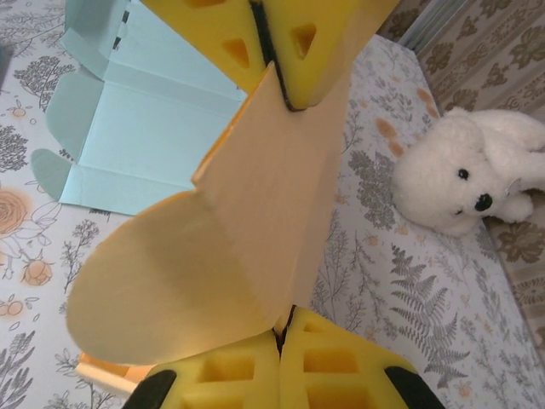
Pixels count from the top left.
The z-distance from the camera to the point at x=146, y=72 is 37 centimetres.
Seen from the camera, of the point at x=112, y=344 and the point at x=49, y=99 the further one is the point at x=49, y=99.
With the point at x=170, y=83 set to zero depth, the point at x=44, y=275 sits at -14 centimetres.
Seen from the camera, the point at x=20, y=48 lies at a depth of 32 centimetres.
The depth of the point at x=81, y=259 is 26 centimetres.
